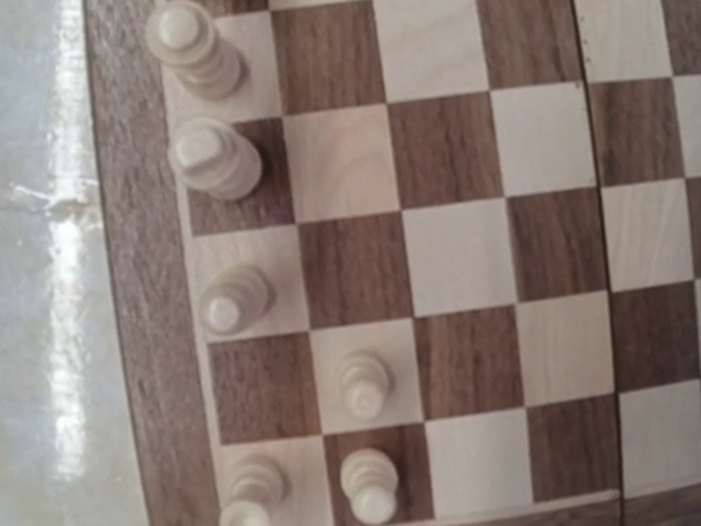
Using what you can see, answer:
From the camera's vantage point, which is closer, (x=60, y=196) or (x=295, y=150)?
(x=295, y=150)

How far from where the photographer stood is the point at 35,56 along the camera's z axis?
0.217m

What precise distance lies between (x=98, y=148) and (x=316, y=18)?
7.3cm

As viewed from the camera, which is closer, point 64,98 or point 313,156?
point 313,156

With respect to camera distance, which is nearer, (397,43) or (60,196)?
(397,43)

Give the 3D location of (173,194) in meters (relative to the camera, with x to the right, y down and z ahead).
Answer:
(-0.050, -0.019, 0.197)

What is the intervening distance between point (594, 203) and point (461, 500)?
0.096 m

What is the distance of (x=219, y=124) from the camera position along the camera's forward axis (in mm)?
150

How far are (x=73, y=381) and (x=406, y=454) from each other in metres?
0.111

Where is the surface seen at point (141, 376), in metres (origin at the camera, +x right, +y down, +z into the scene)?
(-0.061, 0.033, 0.200)

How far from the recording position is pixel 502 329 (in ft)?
0.665

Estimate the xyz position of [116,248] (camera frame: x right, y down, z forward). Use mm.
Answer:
(-67, -4, 198)

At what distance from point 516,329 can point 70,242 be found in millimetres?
143

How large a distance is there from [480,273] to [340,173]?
0.049m

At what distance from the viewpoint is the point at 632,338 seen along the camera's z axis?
20.5 centimetres

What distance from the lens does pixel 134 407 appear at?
0.659 feet

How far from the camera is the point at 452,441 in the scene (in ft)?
0.670

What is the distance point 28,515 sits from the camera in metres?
0.226

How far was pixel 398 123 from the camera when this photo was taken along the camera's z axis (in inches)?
7.79

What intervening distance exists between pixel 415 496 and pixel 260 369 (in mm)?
59

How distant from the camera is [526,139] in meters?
0.199
